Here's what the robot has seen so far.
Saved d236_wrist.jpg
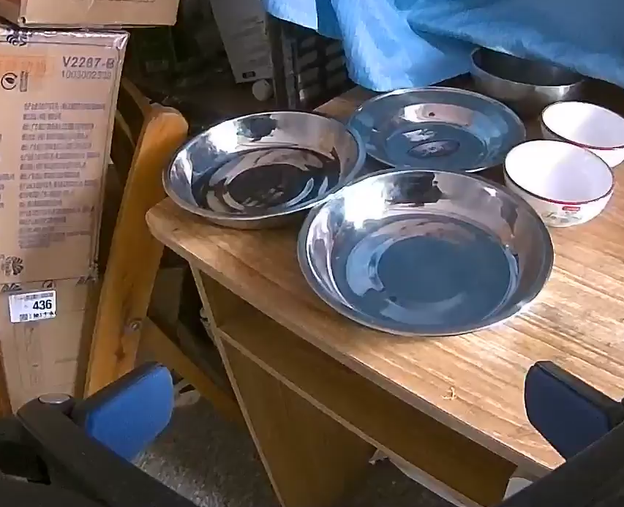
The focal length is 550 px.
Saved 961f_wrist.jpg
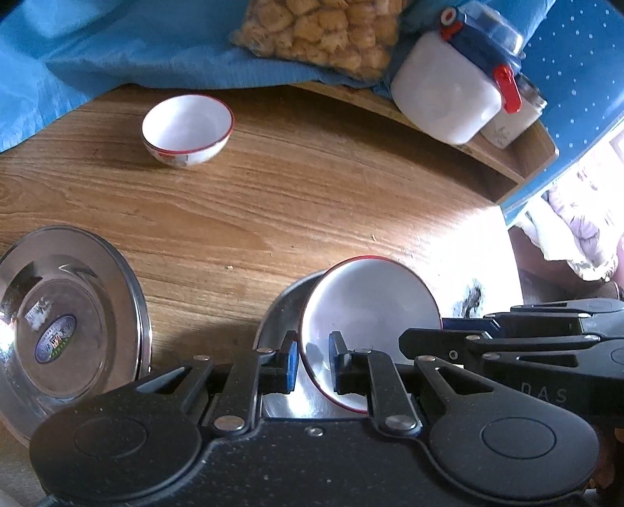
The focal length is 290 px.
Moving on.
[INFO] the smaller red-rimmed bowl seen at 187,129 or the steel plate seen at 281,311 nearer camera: the steel plate
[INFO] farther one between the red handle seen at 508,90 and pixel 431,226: pixel 431,226
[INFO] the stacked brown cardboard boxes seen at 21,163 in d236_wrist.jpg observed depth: 471 millimetres
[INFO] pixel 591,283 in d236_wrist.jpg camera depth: 341 millimetres
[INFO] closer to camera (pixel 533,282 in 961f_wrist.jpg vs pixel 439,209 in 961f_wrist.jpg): pixel 439,209 in 961f_wrist.jpg
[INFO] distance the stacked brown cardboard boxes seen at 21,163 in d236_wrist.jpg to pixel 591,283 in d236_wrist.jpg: 497 millimetres
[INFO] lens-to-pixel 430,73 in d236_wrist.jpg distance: 564 millimetres
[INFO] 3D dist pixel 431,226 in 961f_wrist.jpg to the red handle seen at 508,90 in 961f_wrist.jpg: 178 millimetres
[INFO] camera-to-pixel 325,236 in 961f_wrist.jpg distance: 263 millimetres
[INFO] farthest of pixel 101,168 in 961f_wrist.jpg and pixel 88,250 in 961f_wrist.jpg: pixel 101,168 in 961f_wrist.jpg
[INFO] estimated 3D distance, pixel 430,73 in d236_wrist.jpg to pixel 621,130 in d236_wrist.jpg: 217 millimetres
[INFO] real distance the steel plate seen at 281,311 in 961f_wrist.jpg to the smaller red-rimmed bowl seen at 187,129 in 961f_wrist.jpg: 208 millimetres
